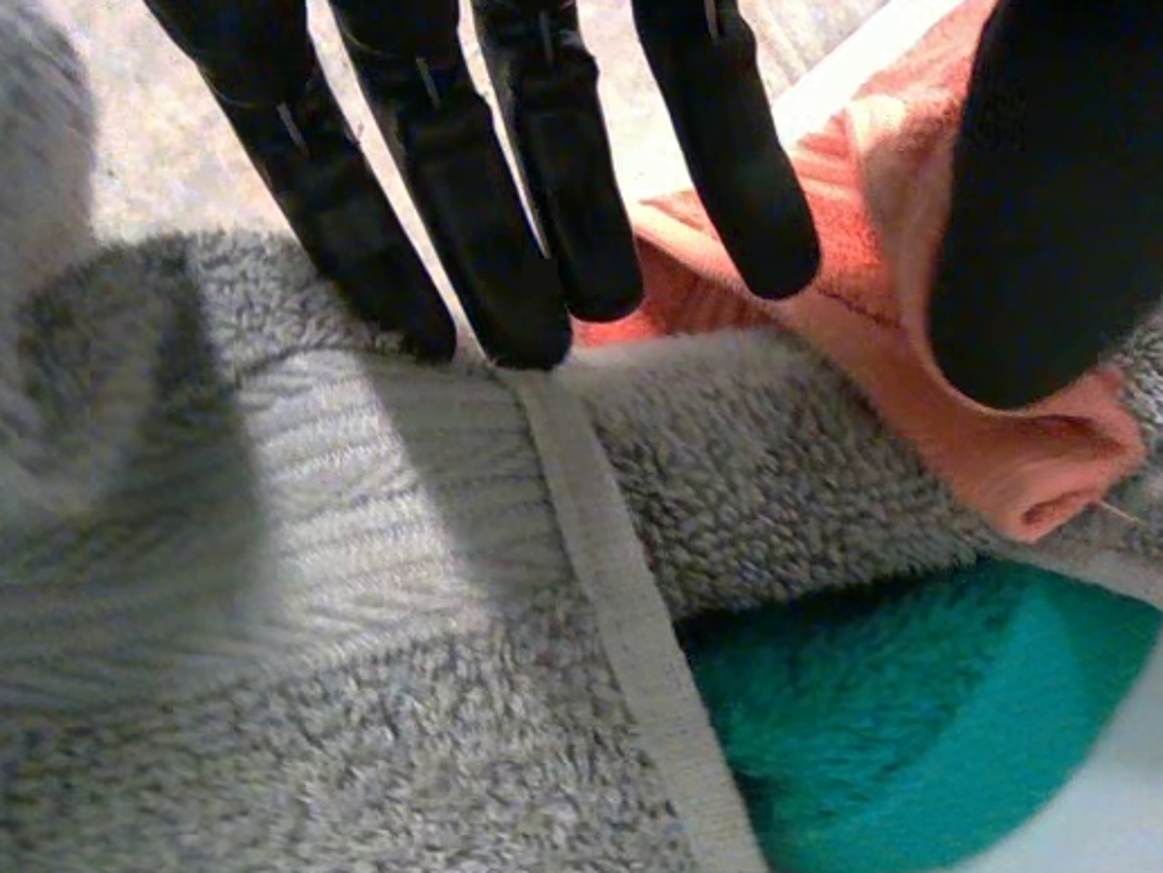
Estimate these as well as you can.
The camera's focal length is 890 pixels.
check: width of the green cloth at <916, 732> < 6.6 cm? yes
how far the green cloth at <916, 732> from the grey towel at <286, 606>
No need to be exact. 8 cm
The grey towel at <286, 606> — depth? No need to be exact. 10 cm
